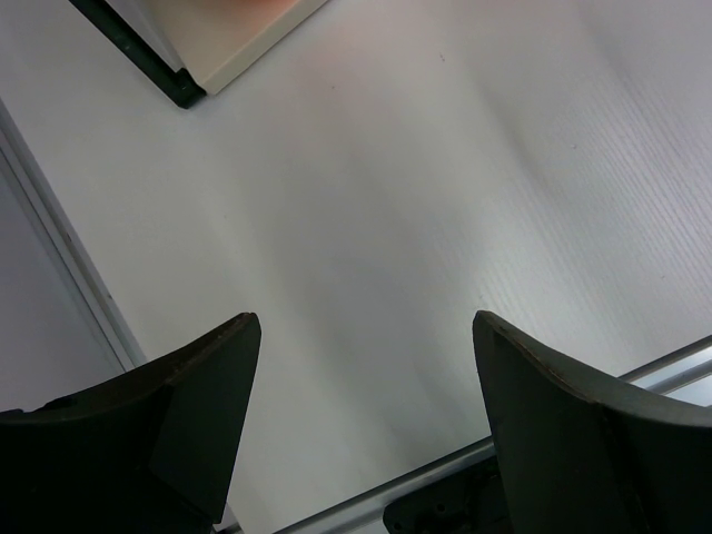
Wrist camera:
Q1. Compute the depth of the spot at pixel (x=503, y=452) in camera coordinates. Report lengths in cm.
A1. Somewhere near 11.7 cm.

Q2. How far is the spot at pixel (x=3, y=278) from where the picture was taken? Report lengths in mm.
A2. About 384 mm.

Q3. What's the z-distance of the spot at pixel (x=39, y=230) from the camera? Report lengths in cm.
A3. Estimated at 41.6 cm.

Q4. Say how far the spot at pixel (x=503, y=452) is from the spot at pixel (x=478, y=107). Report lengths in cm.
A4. Around 26.7 cm.

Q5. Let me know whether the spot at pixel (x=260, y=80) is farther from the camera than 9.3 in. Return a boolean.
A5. true

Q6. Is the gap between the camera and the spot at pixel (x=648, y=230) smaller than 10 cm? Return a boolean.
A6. false

